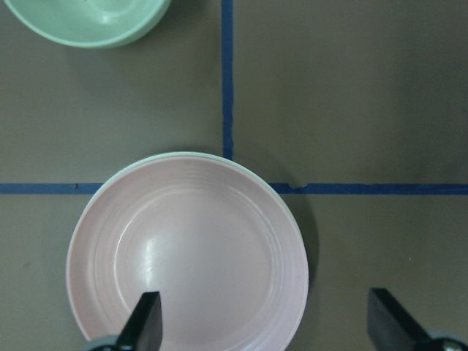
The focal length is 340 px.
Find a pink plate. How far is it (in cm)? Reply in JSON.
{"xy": [186, 226], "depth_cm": 31.9}
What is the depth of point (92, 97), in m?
0.315
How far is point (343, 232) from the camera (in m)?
0.324
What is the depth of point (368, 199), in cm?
32.1
